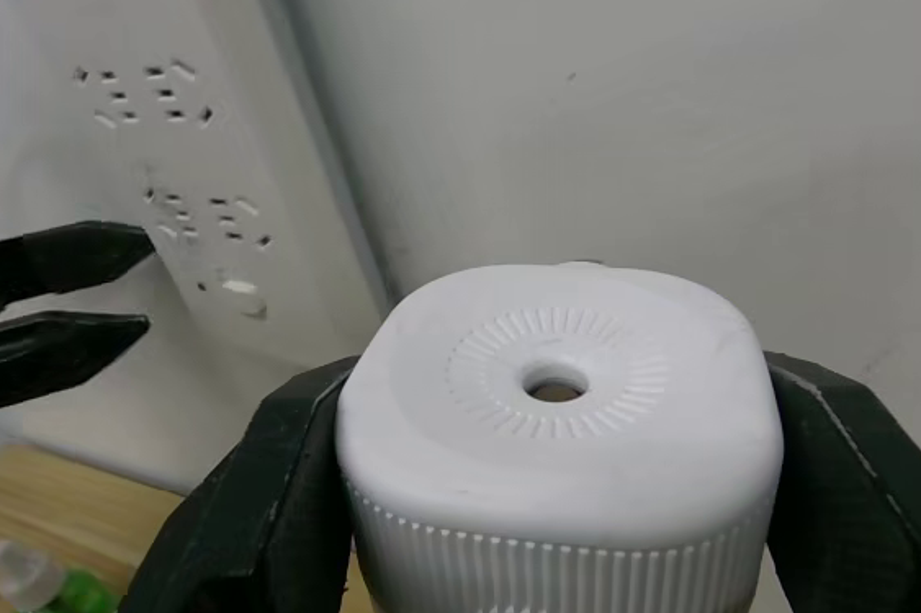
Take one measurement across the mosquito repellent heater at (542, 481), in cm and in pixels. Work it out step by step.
Actual span ~ 4.8 cm
Edges: (344, 481), (779, 481)
Span in pixels = 779 - 344 = 435 px
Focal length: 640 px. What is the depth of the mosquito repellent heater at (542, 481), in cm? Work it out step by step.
Depth = focal length * actual span / span in pixels = 640 * 4.8 / 435 = 7.1 cm
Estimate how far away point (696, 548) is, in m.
0.06
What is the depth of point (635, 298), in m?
0.10
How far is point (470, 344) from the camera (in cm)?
9.1
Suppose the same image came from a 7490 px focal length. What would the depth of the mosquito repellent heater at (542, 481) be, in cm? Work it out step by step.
Depth = focal length * actual span / span in pixels = 7490 * 4.8 / 435 = 82.6 cm
